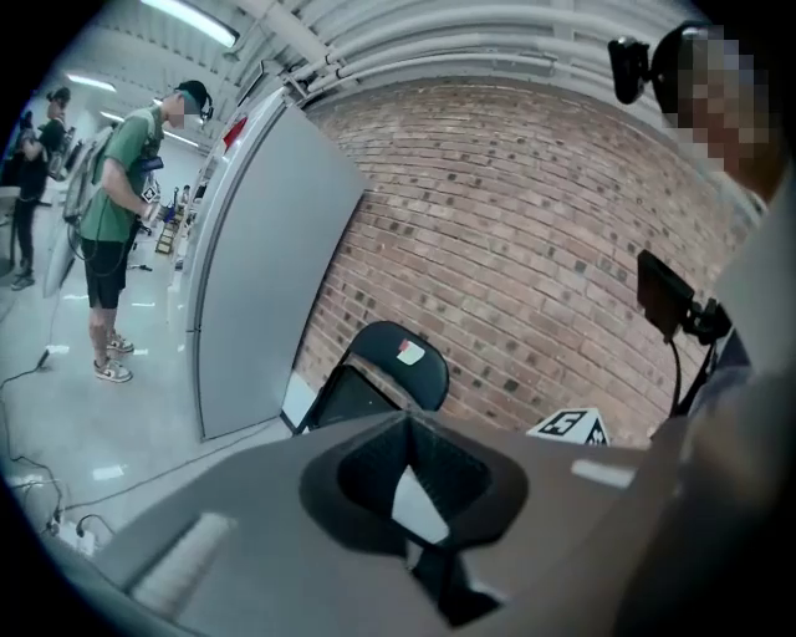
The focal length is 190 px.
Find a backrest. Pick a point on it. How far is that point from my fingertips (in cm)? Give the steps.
Where the fingertips would meet: at (414, 404), depth ≈ 11.0 cm
Backrest: at (388, 346), depth ≈ 70.7 cm
Forward = object depth - fingertip depth = 70.7 - 11.0 = 59.7 cm
Right of the fingertips ≈ -5.7 cm
Down from the fingertips ≈ 5.4 cm
Total distance = √(forward² + right² + down²) = √(59.7² + (-5.7)² + 5.4²) = 60.2 cm
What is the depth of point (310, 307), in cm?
88.4
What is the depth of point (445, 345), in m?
0.666
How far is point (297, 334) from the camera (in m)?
0.890
